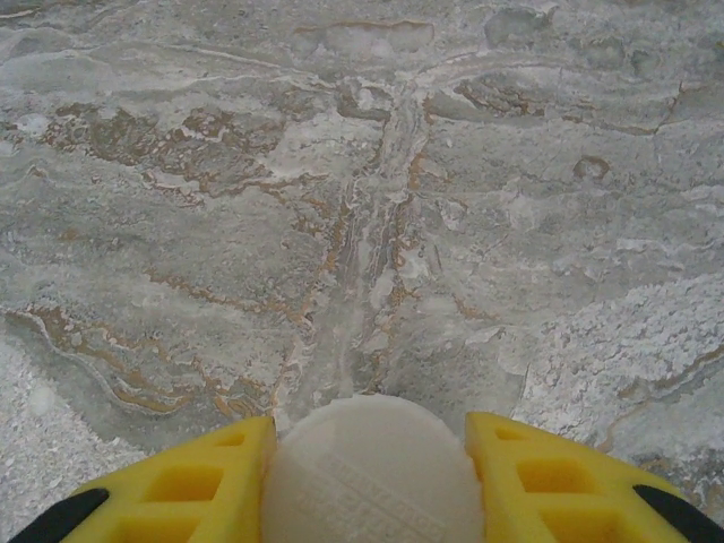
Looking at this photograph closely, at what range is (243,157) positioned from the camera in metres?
0.205

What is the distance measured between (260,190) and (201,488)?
0.155 metres

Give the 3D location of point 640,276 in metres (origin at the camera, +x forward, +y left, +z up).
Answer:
(0.177, -0.112, -0.002)

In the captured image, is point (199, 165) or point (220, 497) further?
point (199, 165)

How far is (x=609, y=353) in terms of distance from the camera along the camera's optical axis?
0.172 meters

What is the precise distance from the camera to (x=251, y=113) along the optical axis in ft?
0.690

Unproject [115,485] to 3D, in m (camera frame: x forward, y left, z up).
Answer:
(0.067, 0.038, -0.033)

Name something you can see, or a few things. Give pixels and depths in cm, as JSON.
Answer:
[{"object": "white-capped pill bottle", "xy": [373, 476], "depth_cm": 8.2}]

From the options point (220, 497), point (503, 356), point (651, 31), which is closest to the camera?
point (220, 497)

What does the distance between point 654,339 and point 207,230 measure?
0.630ft

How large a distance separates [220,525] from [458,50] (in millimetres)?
212

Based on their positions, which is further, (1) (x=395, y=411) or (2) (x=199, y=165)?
(2) (x=199, y=165)

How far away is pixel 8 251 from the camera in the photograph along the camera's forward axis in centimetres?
20.6

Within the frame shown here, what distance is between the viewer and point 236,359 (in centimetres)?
18.5

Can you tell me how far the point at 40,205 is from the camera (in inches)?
8.28

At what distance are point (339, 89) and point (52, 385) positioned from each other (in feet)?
0.606

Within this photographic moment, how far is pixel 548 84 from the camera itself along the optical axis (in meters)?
0.199

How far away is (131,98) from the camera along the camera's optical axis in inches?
8.60
